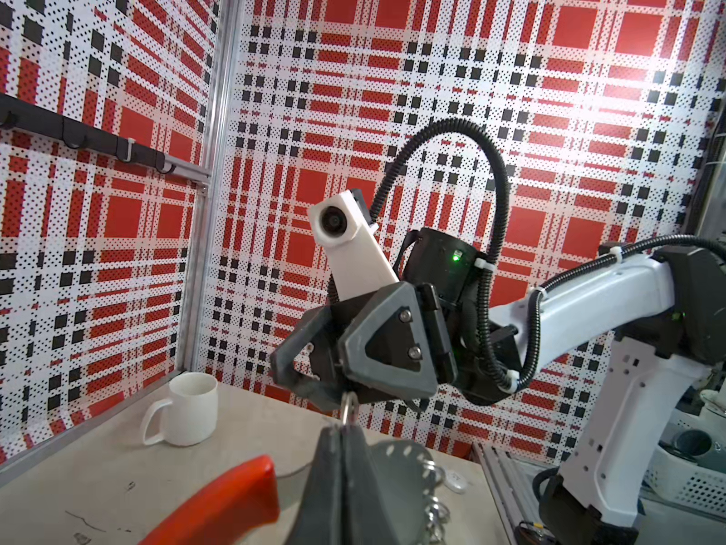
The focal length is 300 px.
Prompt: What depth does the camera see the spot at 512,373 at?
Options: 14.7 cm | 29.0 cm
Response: 29.0 cm

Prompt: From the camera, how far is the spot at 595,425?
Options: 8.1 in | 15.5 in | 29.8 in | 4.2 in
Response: 15.5 in

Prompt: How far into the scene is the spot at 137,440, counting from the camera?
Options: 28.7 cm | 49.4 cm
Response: 49.4 cm

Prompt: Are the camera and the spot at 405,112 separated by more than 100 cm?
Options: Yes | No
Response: No

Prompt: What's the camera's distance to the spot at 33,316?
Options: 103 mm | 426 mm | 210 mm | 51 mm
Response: 426 mm

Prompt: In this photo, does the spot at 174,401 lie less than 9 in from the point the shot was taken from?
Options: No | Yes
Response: No

